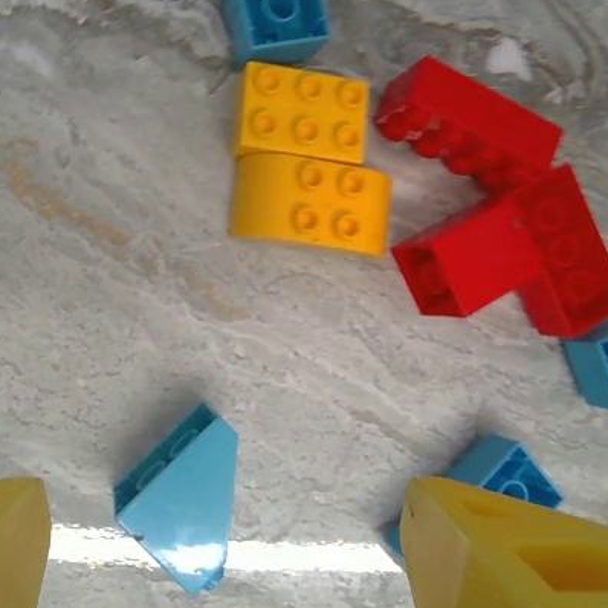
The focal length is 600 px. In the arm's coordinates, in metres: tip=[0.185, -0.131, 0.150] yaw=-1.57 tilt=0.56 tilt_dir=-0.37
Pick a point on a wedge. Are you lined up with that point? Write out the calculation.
Wedge: pixel (179, 498)
Spot straight below the gripper: (145, 403)
Gap right in the image ≈ 0.008 m
Gap up in the image ≈ -0.028 m
Image right, in the arm's axes = (cos(yaw), sin(yaw)) = (cos(-1.57), sin(-1.57)) = (0.001, -1.000)
Image up, in the arm's axes = (-sin(yaw), cos(yaw)) = (1.000, 0.001)
Move = gap right * image right + gap up * image up = 0.008 * (0.001, -1.000) + (-0.028) * (1.000, 0.001) = (-0.028, -0.008) m
Target = tip + move = (0.185, -0.131) + (-0.028, -0.008) = (0.157, -0.139) m
Length of the move = sqrt((-0.028)^2 + (-0.008)^2) = 0.029 m
Lined up (within 0.02 m)? 0.029 >= 0.02, so no
